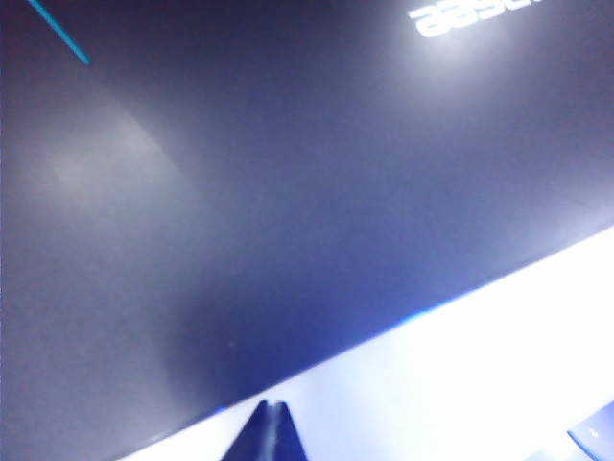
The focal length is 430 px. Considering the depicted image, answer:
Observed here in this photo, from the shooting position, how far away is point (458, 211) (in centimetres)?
11.0

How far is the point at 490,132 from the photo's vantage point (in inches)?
4.68

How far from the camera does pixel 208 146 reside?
0.11 metres

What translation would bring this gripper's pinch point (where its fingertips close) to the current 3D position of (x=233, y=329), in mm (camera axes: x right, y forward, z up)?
(-9, 2, 16)

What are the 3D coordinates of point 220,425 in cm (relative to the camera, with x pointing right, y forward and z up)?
(-2.0, 9.0, -4.0)

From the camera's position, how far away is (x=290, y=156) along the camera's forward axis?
11.4 centimetres

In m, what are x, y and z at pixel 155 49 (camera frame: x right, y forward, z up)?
(-0.046, 0.126, 0.052)

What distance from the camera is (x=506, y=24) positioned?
0.13 m

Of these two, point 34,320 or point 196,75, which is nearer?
point 34,320

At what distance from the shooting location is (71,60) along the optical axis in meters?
0.12

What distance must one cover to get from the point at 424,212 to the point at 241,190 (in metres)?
0.05

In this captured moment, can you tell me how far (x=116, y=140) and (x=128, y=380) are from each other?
60 millimetres

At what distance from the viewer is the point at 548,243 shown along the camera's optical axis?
0.353 feet

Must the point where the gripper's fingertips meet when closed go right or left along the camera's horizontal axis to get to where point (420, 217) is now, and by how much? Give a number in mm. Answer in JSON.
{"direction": "right", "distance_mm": 36}

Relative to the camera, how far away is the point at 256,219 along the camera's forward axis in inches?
4.21

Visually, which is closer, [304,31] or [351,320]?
[351,320]

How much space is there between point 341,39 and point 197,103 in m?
0.05

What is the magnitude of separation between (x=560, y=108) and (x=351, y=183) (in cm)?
6.5

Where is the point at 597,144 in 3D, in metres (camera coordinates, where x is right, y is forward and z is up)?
(0.077, 0.119, 0.024)

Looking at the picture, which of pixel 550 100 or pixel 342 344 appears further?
pixel 550 100

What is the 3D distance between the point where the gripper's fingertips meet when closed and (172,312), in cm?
3.0

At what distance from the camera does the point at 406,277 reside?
0.338 feet

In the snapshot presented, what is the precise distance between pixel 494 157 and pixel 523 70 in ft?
0.10
